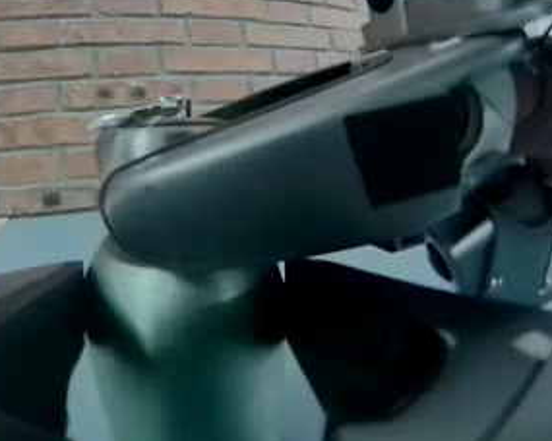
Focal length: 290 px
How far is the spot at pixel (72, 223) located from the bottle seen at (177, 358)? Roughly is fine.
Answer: 43 centimeters
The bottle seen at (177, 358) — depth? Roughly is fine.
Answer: 6 centimeters
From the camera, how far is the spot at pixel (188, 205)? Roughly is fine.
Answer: 6 centimeters
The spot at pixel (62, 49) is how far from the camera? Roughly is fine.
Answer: 33 centimeters
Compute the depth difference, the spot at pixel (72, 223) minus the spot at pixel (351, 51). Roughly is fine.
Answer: -28 centimeters
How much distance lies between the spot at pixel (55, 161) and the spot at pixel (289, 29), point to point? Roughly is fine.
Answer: 55 centimeters
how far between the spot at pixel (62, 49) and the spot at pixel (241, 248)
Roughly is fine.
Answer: 51 centimeters
